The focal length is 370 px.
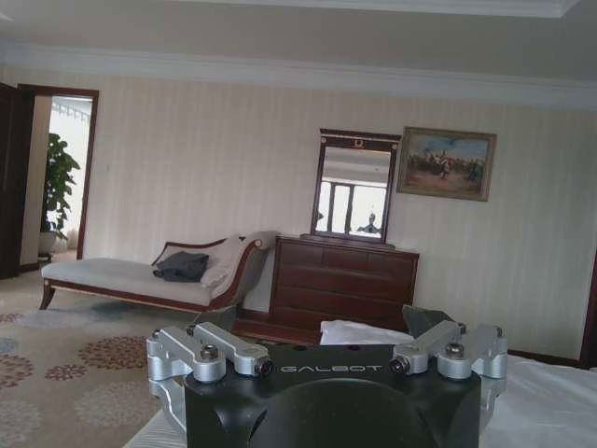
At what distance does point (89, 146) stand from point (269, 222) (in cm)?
205.0

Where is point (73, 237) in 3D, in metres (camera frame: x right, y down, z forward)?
(-2.825, 0.110, 4.547)

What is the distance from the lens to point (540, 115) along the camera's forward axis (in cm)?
322.2

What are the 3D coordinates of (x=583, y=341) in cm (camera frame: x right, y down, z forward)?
(245.7, 97.5, 315.7)

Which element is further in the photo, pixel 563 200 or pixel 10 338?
pixel 563 200

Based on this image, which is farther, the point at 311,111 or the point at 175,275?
the point at 311,111

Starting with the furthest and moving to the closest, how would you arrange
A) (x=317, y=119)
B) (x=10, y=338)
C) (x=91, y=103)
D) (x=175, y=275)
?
(x=91, y=103) > (x=317, y=119) > (x=175, y=275) > (x=10, y=338)

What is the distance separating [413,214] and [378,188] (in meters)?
0.407

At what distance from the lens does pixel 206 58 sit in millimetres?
3558

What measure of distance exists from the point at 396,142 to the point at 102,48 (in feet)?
10.062

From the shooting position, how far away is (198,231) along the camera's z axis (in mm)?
3662

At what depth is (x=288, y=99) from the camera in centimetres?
351.3

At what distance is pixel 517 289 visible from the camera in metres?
3.278

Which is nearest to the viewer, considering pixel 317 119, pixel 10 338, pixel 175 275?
pixel 10 338

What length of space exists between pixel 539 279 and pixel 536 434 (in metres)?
2.860

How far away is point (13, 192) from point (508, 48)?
15.872ft

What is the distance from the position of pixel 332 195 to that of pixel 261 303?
4.018ft

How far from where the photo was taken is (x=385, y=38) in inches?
110.37

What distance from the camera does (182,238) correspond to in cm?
368.4

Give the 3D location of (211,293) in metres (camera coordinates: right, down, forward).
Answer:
(-0.703, 0.515, 2.915)

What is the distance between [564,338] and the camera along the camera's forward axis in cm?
322.7

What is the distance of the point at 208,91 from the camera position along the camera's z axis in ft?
11.854

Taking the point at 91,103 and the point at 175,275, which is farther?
the point at 91,103
